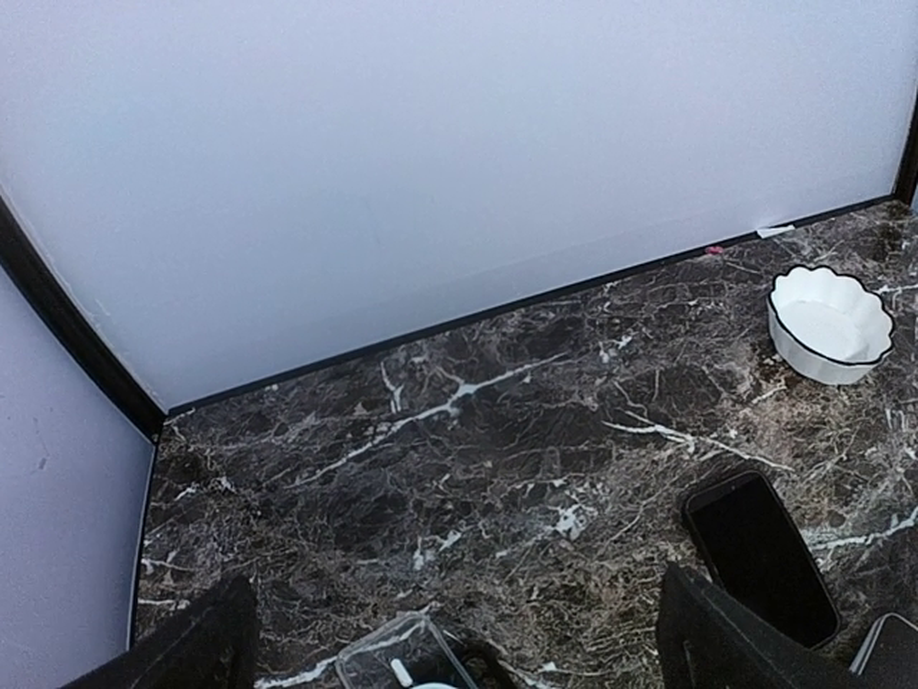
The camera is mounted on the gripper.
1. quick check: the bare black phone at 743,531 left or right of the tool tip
Right
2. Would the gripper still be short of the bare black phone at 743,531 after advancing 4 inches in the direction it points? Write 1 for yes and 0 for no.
1
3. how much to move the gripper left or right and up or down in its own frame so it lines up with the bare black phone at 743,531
Right by 8.3 inches; down by 6.1 inches
